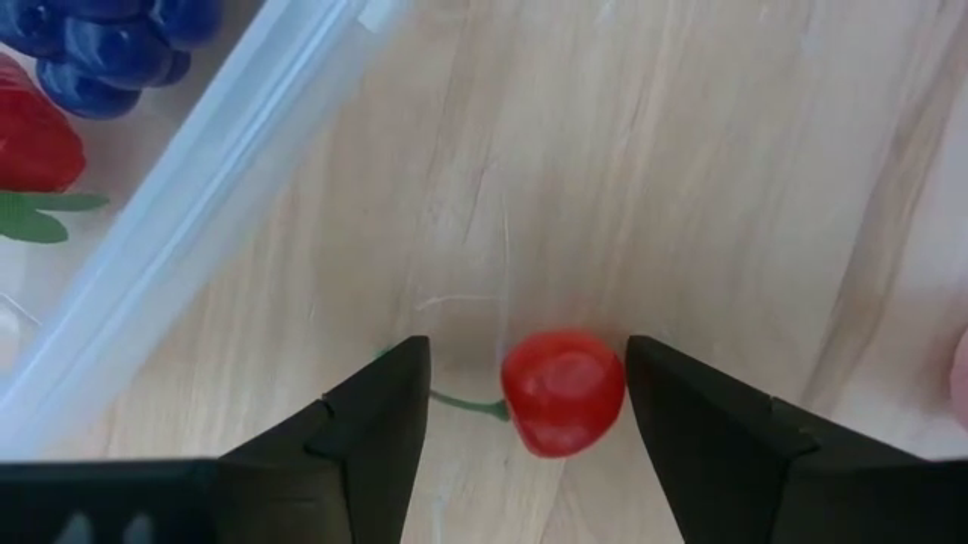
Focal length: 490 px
What translation, sideways and vertical only, points the jaws at the red strawberry seen at x=31, y=144 in millimeters?

101 mm to the left, 47 mm up

